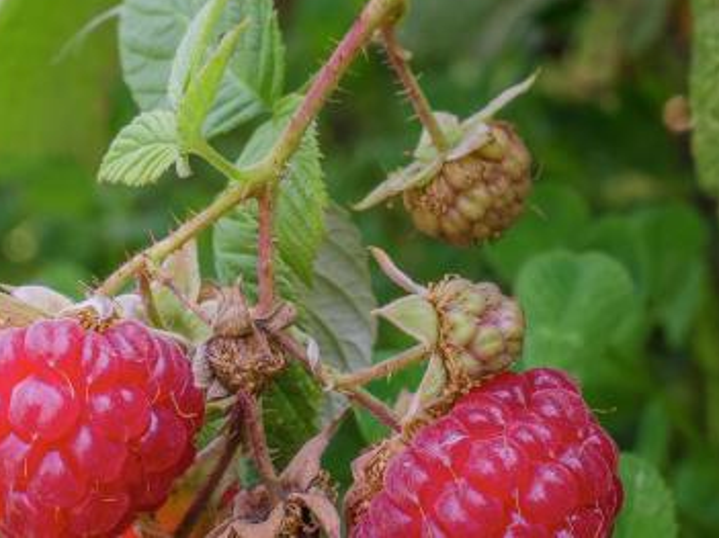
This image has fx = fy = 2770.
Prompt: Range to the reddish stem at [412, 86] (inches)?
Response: 8.2 inches

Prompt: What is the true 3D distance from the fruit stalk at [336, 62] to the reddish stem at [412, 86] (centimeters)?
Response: 0.7 centimeters

